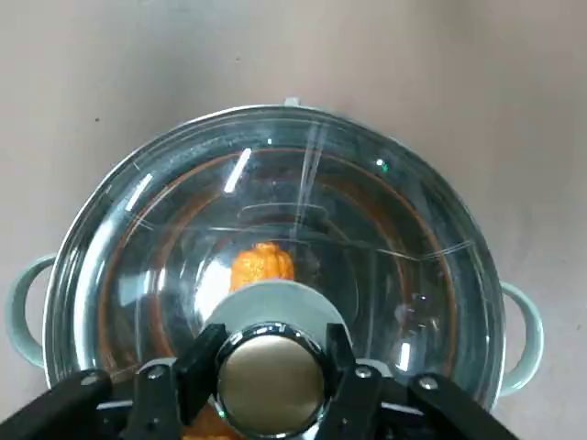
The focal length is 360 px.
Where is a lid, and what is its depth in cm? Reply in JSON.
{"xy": [367, 230], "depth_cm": 23.0}
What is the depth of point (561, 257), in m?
0.324
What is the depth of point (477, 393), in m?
0.182
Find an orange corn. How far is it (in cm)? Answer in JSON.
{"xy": [261, 264], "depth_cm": 23.5}
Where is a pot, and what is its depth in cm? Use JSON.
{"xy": [533, 333], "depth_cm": 20.0}
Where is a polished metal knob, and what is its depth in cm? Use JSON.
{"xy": [271, 390], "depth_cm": 12.3}
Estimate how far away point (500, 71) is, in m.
0.327
